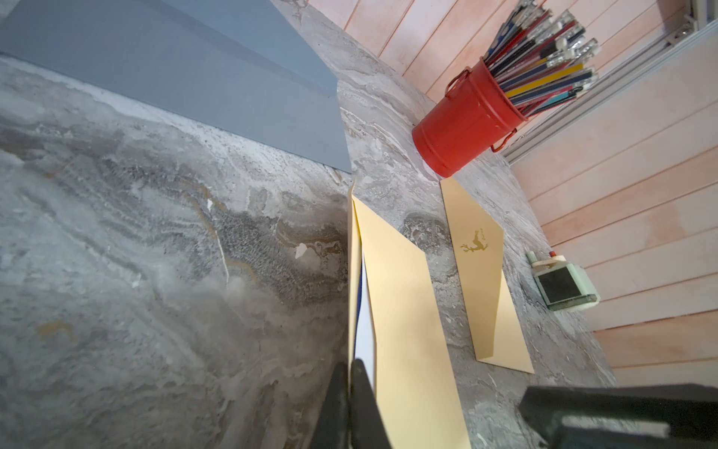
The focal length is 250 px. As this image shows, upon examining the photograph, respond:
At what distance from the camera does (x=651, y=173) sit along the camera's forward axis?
0.498m

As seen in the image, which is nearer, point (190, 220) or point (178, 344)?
point (178, 344)

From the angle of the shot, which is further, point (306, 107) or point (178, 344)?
point (306, 107)

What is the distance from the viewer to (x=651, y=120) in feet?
1.667

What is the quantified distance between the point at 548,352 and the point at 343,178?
34.2cm

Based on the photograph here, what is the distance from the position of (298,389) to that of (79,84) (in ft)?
0.641

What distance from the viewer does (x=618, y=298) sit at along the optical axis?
0.500 meters

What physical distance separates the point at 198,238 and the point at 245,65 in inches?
6.38

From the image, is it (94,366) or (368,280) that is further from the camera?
(368,280)

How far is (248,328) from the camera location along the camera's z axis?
134 mm

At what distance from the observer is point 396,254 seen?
0.697 ft

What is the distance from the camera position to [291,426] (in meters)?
0.126

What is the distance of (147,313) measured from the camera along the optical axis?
0.369ft

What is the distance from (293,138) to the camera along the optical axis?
0.709ft

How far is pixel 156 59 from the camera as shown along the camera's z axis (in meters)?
0.171

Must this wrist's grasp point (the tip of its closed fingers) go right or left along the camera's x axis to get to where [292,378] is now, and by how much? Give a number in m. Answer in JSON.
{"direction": "left", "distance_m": 0.032}

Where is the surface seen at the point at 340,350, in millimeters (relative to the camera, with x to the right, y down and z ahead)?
(-8, 71, 159)

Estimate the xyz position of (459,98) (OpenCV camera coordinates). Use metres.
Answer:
(0.131, -0.149, 0.307)

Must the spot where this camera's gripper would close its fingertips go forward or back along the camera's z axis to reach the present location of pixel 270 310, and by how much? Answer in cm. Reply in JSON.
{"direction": "forward", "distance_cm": 4.9}

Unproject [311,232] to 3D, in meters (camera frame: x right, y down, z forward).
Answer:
(-0.030, 0.002, 0.185)

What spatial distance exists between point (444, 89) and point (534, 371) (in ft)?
1.610

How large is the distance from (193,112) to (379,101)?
249mm

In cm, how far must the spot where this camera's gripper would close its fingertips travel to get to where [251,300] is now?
7.4

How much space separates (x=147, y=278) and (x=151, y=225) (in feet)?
0.086

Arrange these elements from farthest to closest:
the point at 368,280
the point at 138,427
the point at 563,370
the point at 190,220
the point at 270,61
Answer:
the point at 563,370 > the point at 270,61 > the point at 368,280 > the point at 190,220 > the point at 138,427

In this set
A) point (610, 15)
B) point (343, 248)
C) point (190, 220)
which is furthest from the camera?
point (610, 15)

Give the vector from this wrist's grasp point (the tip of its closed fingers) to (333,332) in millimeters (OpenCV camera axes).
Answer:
(-13, 11, 66)
